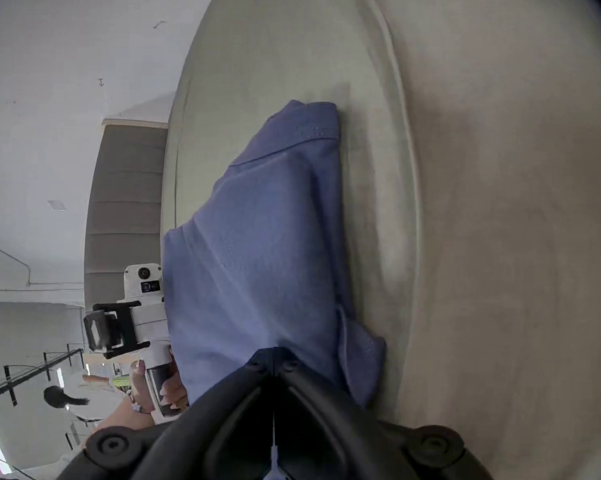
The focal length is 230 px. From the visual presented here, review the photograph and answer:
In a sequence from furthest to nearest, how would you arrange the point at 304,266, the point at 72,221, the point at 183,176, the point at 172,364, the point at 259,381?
the point at 72,221 → the point at 183,176 → the point at 172,364 → the point at 304,266 → the point at 259,381

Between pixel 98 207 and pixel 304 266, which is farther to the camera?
pixel 98 207

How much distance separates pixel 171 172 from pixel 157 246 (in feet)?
1.489

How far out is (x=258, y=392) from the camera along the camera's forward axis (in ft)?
0.223

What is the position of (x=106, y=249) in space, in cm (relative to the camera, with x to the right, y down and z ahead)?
(-79.1, 2.5, 72.7)

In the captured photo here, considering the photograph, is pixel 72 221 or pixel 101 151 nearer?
pixel 101 151

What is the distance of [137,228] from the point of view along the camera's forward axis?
2.717 ft

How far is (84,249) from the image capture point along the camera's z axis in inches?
26.20

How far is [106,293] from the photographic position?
0.680 metres

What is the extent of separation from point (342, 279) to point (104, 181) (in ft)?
3.806

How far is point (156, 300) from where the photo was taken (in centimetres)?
21.8

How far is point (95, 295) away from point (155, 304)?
0.789 meters

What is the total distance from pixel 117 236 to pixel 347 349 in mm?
1037

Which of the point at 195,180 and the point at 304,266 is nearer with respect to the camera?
the point at 304,266

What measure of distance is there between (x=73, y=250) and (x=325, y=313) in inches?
162.94

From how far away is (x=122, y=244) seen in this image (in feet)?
2.537

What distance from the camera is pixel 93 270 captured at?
67.0 centimetres

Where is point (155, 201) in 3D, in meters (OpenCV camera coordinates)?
(-0.652, -0.187, 0.906)

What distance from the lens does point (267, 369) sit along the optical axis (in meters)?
0.081

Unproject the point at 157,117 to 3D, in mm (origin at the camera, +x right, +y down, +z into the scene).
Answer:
(-757, -697, 995)

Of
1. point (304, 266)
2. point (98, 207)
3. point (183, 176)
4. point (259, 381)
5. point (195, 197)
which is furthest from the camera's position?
point (98, 207)

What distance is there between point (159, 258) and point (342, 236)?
0.968 metres

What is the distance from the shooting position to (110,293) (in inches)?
27.21
